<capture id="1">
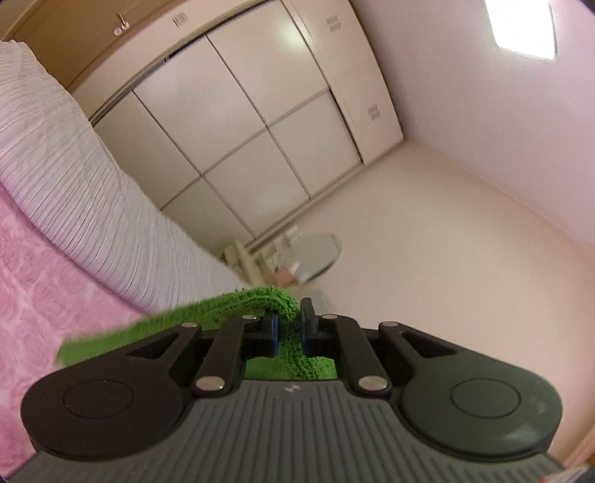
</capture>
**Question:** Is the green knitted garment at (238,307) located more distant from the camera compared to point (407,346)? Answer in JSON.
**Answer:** {"value": true}

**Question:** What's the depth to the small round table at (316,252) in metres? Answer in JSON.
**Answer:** {"value_m": 2.08}

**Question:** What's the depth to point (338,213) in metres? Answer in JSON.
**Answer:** {"value_m": 2.24}

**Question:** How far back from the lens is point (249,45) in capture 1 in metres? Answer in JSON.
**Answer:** {"value_m": 1.57}

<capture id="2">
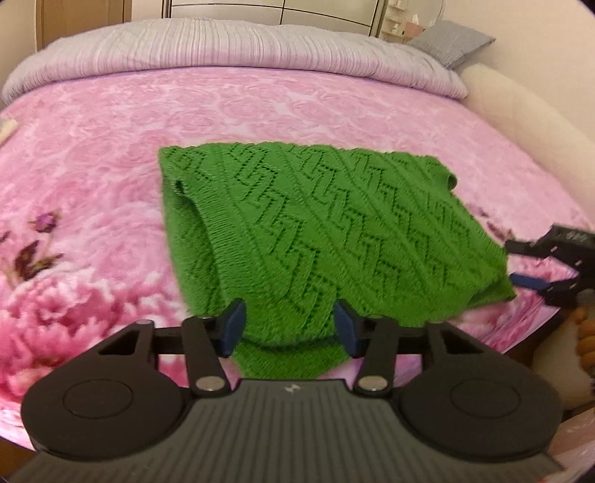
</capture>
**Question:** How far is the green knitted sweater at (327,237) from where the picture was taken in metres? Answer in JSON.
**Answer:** {"value_m": 0.25}

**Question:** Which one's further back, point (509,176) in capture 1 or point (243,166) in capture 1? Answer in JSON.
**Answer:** {"value": "point (243,166) in capture 1"}

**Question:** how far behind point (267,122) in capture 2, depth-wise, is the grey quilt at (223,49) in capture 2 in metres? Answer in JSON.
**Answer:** {"value_m": 0.23}

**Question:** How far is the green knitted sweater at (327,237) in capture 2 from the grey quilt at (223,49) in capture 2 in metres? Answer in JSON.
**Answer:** {"value_m": 0.81}

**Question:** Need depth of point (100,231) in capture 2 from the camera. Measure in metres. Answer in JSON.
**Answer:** {"value_m": 0.24}

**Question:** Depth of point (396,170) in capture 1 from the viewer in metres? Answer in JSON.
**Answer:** {"value_m": 2.27}

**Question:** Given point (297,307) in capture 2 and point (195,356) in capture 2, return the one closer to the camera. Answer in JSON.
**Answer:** {"value": "point (195,356) in capture 2"}

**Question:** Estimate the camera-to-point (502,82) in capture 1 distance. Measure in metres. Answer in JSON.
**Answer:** {"value_m": 1.05}

